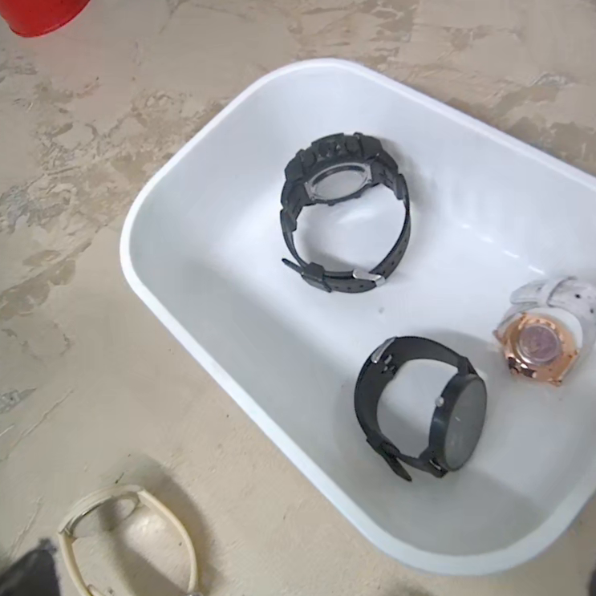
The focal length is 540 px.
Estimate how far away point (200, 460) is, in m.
0.287
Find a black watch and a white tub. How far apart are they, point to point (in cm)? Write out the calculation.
Black watch: pixel (342, 164), depth ≈ 30.3 cm
White tub: pixel (513, 218), depth ≈ 28.1 cm
Gap across the image ≈ 9.3 cm
Depth gap = 30.3 - 28.1 = 2.2 cm
Distance = √(gap across the image² + depth gap²) = √(9.3² + 2.2²) = 9.6 cm
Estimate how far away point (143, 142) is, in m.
0.418
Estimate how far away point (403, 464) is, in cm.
25.7
